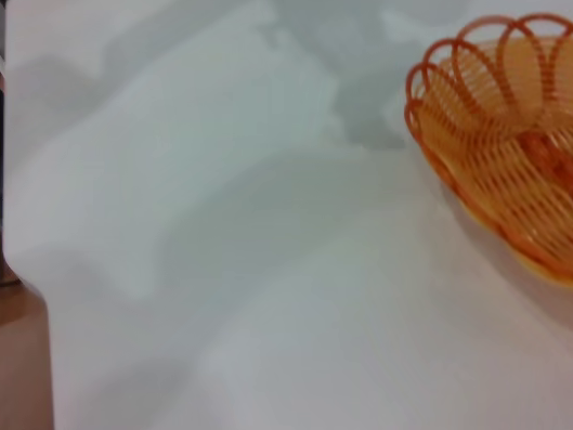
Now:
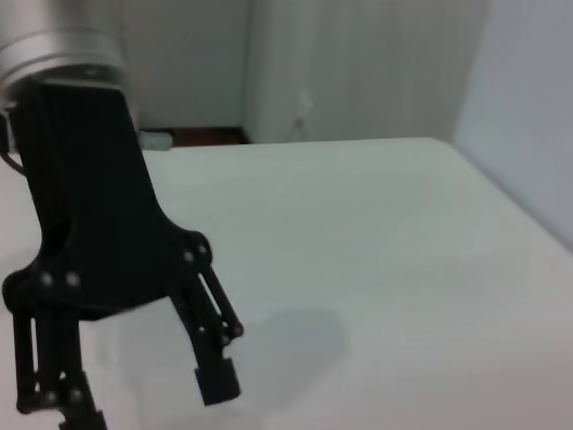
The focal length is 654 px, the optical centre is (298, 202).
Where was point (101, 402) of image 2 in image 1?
[273, 81]
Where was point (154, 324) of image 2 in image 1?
[298, 23]
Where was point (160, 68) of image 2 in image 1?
out of view
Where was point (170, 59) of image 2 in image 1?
out of view
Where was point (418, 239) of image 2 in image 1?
out of view
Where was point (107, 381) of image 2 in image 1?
[273, 68]
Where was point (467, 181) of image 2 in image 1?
out of view
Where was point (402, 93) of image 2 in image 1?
out of view
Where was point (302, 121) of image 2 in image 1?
out of view
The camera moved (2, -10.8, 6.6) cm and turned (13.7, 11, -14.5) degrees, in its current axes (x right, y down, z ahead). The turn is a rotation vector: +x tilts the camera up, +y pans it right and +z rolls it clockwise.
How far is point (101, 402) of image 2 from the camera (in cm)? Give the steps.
Match in image 1: (273, 81)
Lens distortion: small
With the camera's turn undone = (273, 81) rotated by (-13.7, -11, 14.5) degrees = (159, 218)
Shift in y = 218 - 402 = -184 px
Pixels from centre = 218 - 202 = 16 px
Depth = (focal length * move down - pixels from centre * move ahead) / shift = (654 * (-10.8) - 16 * 6.6) / (-184) = (-7063.2 - 105.6) / (-184) = -7168.8 / (-184) = 39.0 cm
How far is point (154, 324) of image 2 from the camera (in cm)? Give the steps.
Match in image 1: (298, 23)
Lens distortion: small
With the camera's turn undone = (298, 23) rotated by (-13.7, -11, 14.5) degrees = (199, 171)
Shift in y = 171 - 324 = -153 px
Pixels from centre = 171 - 202 = -31 px
Depth = (focal length * move down - pixels from centre * move ahead) / shift = (654 * (-10.8) - (-31) * 6.6) / (-153) = (-7063.2 - (-204.6)) / (-153) = -6858.6 / (-153) = 44.8 cm
